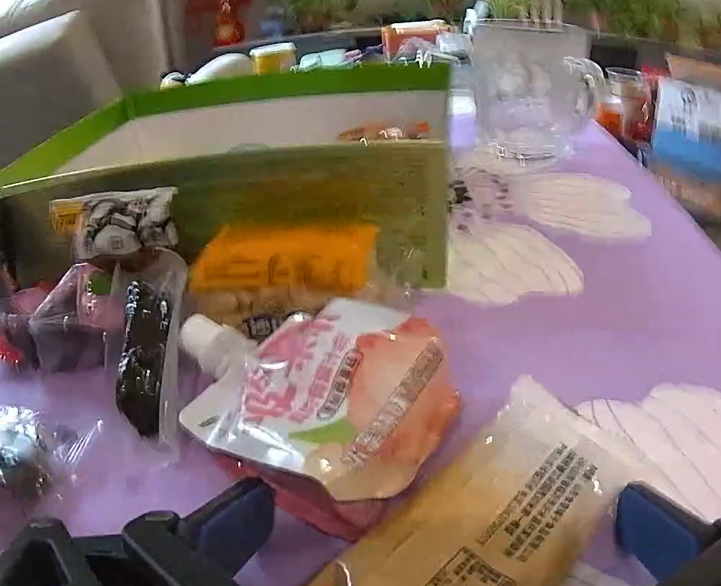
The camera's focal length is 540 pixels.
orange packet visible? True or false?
True.
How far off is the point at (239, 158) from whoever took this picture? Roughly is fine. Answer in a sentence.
The point at (239, 158) appears at a camera distance of 9 in.
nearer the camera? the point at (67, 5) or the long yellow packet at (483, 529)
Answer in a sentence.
Between the point at (67, 5) and the long yellow packet at (483, 529), the lens is nearest to the long yellow packet at (483, 529).
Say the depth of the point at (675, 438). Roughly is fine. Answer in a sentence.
Measured from the camera, the point at (675, 438) is 6 in away.
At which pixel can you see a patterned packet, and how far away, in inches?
(121, 225), 8 in
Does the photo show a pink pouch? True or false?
True.
